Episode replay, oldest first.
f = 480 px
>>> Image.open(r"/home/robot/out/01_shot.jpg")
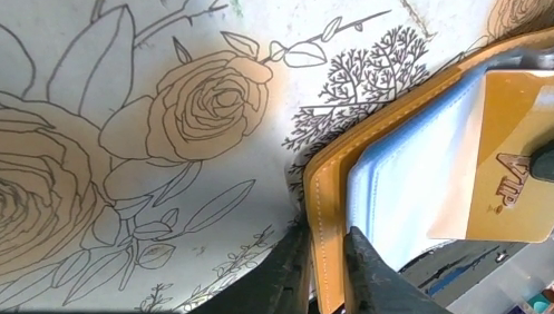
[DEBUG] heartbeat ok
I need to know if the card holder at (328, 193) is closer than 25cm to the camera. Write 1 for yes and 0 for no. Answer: 1
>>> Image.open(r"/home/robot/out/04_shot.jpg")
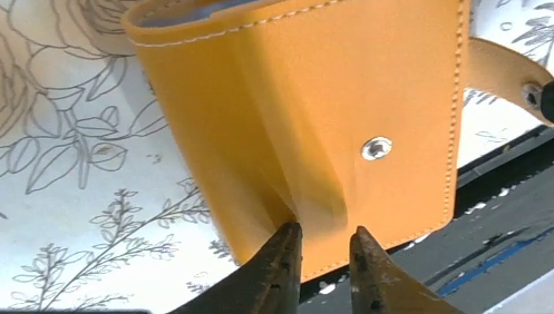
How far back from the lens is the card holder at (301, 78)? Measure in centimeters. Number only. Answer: 10.9
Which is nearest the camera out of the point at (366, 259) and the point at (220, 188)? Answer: point at (366, 259)
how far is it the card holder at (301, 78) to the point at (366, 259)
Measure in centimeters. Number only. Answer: 4.4
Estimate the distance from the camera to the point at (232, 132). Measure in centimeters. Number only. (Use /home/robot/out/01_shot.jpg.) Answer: 10.5
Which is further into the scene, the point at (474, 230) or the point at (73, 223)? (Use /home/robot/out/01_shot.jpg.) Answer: point at (474, 230)
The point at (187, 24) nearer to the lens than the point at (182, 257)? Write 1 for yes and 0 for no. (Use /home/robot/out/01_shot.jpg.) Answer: 1
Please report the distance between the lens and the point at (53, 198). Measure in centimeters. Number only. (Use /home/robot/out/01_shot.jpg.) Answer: 9.0
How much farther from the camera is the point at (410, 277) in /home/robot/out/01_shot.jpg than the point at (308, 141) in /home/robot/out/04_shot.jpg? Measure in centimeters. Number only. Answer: 13.2
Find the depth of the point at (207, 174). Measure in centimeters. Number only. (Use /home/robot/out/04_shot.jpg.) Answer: 12.6
